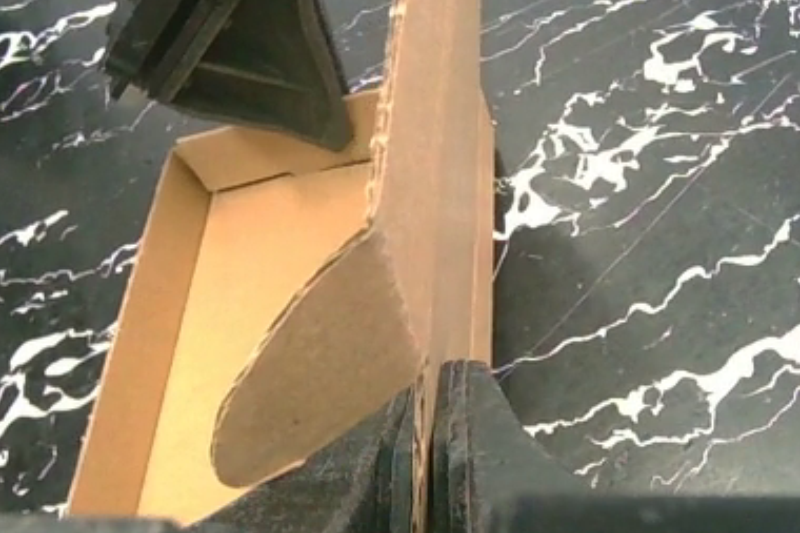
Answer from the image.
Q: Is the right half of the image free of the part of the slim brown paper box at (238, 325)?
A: yes
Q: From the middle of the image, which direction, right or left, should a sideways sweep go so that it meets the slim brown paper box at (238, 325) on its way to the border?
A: left
